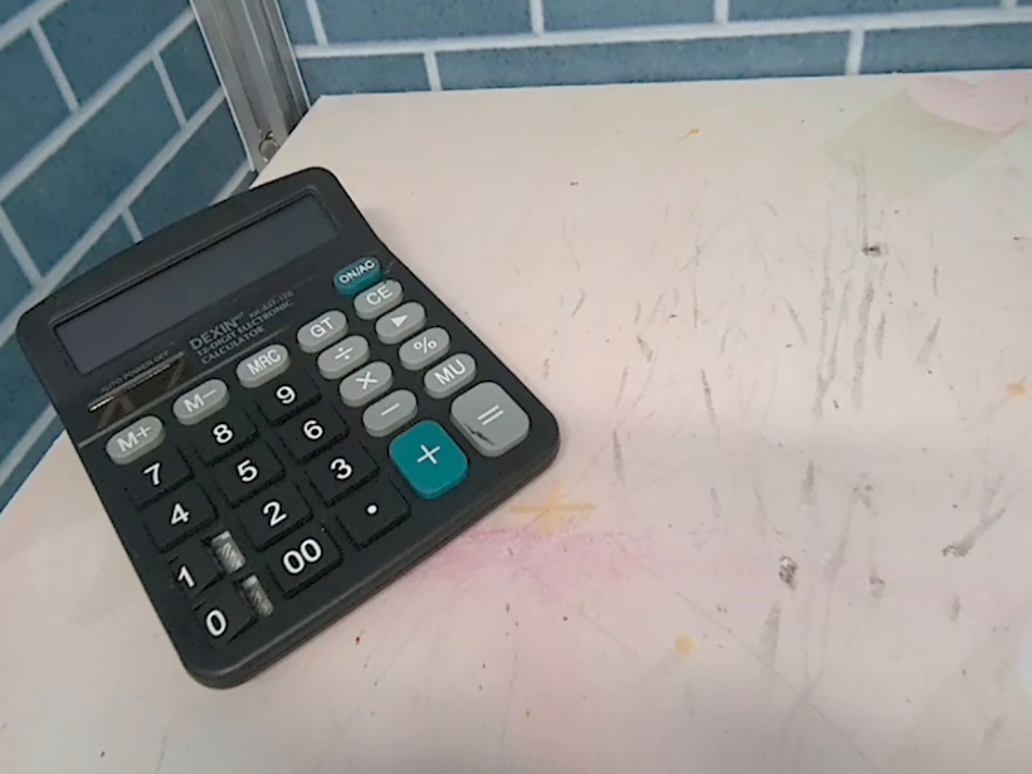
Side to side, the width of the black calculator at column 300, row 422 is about 11.8 centimeters.
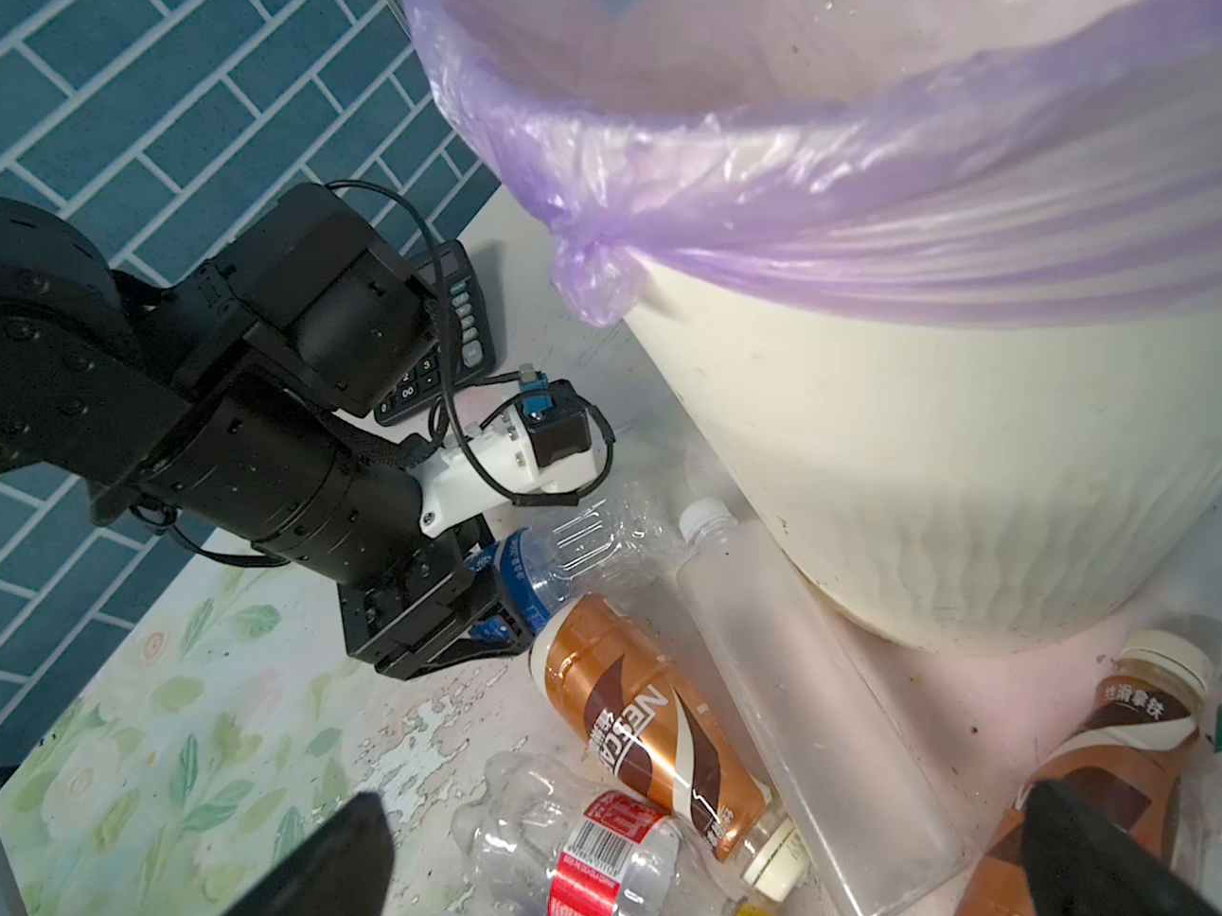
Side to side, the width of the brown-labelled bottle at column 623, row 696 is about 5.1 centimeters.
